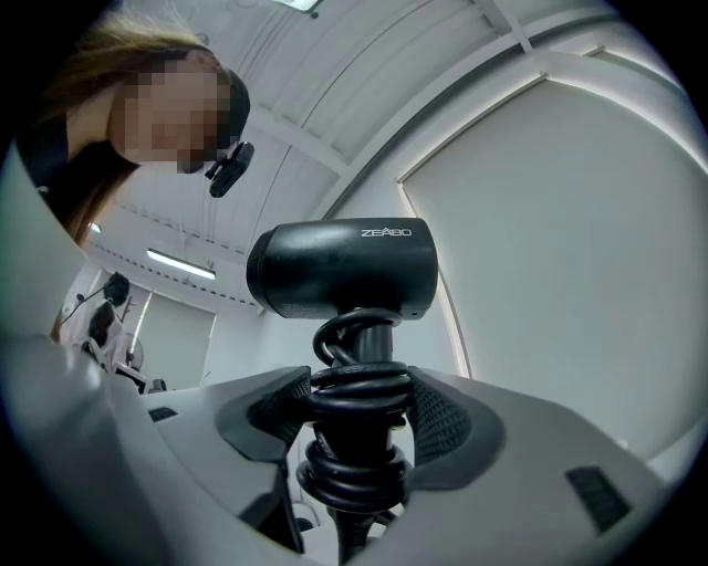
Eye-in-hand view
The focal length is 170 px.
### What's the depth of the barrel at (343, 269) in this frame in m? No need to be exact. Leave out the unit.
0.1

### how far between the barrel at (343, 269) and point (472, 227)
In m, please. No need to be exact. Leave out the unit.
0.8

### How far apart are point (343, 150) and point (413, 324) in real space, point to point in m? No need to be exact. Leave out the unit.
1.7

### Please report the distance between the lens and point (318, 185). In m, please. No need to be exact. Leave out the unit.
1.7

